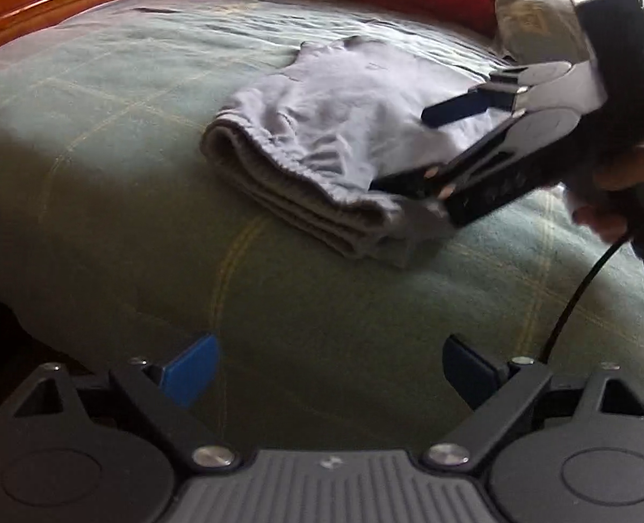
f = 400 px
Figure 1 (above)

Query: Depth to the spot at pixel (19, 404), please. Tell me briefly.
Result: The depth is 66 millimetres.
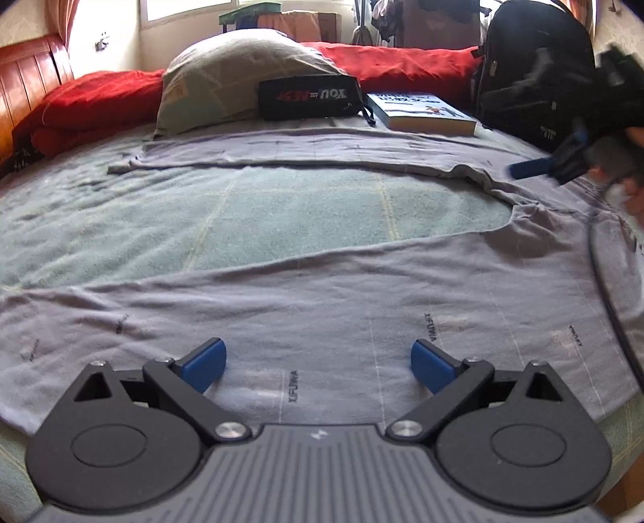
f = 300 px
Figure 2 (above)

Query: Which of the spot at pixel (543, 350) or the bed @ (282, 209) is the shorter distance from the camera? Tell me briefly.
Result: Going with the spot at pixel (543, 350).
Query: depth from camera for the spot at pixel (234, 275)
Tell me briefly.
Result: That's 198 millimetres.
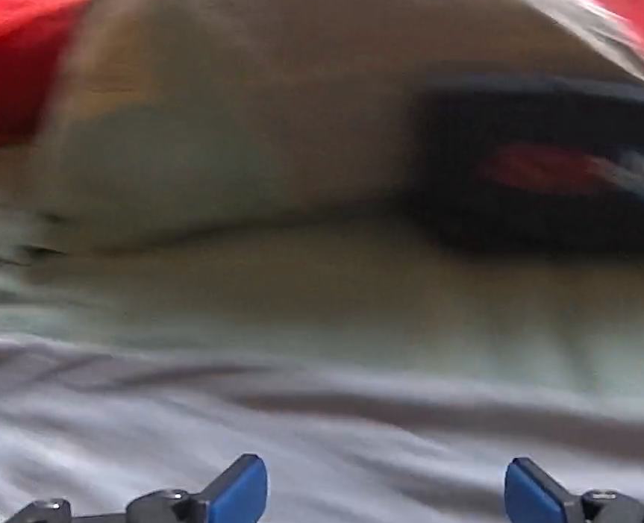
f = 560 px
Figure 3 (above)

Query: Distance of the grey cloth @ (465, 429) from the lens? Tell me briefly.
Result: About 180 millimetres from the camera.
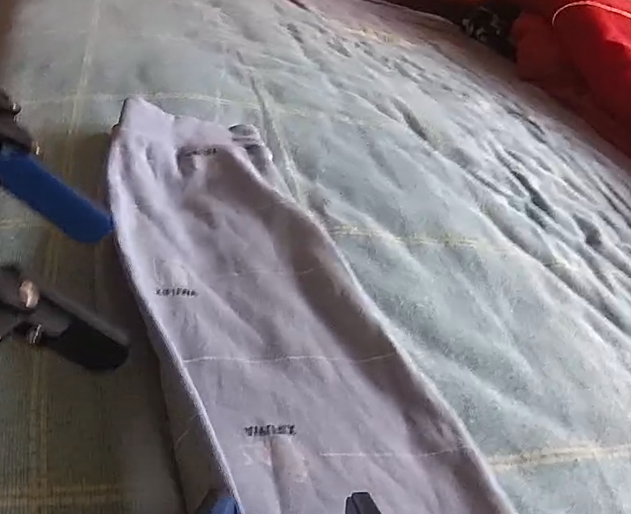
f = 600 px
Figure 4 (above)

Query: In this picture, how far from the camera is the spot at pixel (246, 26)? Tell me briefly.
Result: Around 647 millimetres.
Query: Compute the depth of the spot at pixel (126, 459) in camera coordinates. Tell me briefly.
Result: Approximately 185 millimetres.
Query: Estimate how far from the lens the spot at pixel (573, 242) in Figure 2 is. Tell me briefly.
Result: About 224 millimetres from the camera.
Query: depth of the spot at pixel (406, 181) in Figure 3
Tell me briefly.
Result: Depth: 296 millimetres.
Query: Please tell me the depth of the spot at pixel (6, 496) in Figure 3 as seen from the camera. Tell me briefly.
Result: Its depth is about 157 millimetres.
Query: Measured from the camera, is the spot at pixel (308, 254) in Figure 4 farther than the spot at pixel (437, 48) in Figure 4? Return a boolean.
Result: False
